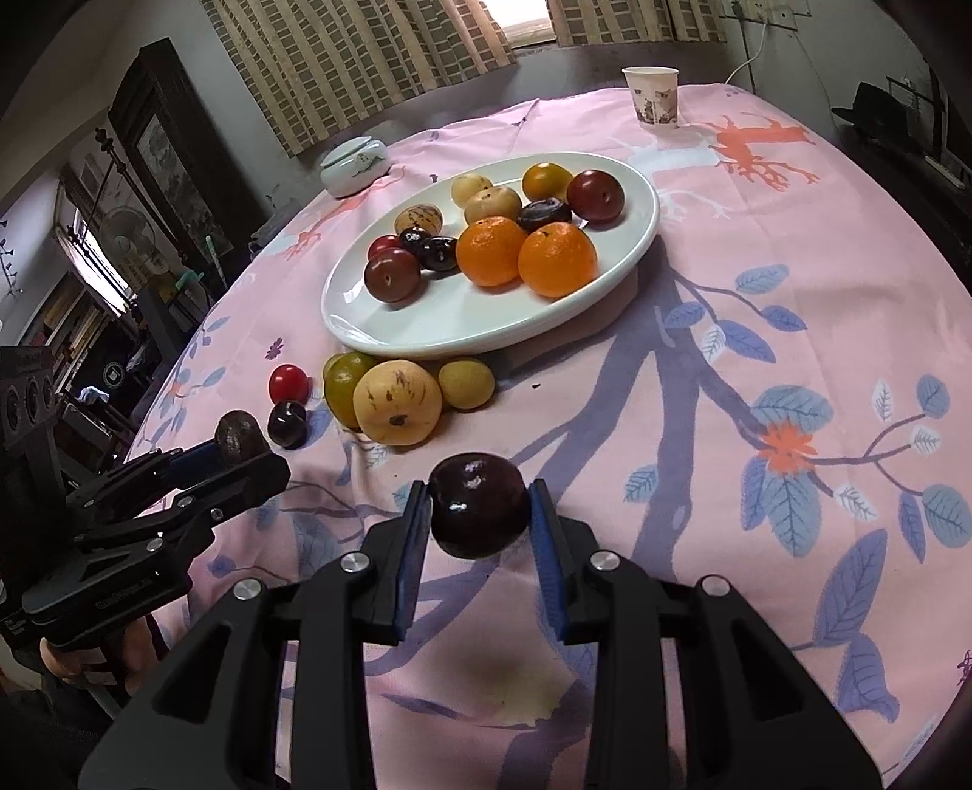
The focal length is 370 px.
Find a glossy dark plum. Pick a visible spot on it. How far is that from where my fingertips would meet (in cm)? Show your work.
Where the fingertips would meet: at (484, 500), depth ≈ 12.9 cm
Glossy dark plum: at (478, 513), depth ≈ 10.5 cm
Forward = object depth − fingertip depth = 10.5 − 12.9 = -2.4 cm
Right of the fingertips ≈ -0.2 cm
Down from the fingertips ≈ -0.3 cm
Distance = √(forward² + right² + down²) = √((-2.4)² + (-0.2)² + (-0.3)²) = 2.4 cm
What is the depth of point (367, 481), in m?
0.186
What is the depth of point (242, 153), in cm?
116.6
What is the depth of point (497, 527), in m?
0.105
